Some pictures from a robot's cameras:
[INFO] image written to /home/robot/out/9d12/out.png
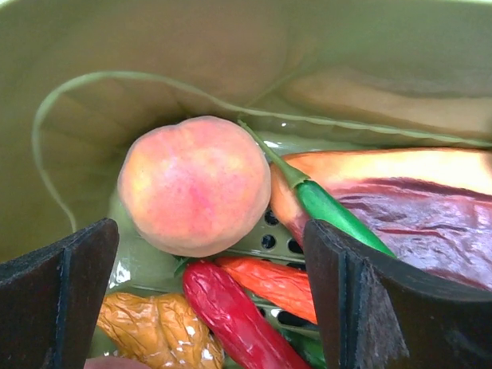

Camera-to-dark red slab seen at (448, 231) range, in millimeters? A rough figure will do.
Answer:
185 mm
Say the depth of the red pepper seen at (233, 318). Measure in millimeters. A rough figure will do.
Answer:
191 mm
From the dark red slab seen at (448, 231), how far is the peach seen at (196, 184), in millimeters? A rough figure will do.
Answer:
135 mm
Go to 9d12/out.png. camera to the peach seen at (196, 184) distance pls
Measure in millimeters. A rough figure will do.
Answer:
152 mm
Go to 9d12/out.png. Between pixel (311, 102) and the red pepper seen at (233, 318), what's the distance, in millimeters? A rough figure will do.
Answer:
121 mm
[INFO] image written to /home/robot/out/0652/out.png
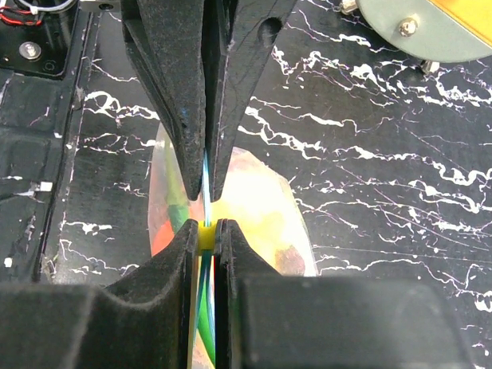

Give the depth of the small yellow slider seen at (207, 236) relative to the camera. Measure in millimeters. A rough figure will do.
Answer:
134 mm
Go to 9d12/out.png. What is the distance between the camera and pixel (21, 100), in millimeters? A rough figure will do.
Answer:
103 mm
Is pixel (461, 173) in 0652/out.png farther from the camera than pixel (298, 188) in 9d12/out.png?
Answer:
yes
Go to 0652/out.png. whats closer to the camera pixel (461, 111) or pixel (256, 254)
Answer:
pixel (256, 254)
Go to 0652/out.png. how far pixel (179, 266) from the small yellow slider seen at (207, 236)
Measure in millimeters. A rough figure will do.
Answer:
45 mm
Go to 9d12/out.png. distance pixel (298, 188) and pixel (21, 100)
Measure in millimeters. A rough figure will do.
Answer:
129 mm
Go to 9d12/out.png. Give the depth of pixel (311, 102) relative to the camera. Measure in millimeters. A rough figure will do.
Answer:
160 mm
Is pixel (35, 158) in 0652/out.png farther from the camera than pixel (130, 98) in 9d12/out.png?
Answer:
yes
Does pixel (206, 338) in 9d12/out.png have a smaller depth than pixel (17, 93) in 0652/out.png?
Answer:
yes
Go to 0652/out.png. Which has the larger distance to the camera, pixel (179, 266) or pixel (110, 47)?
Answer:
pixel (110, 47)
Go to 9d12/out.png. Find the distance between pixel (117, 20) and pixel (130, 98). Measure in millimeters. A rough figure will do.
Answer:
52 mm
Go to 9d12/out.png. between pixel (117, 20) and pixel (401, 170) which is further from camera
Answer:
pixel (401, 170)
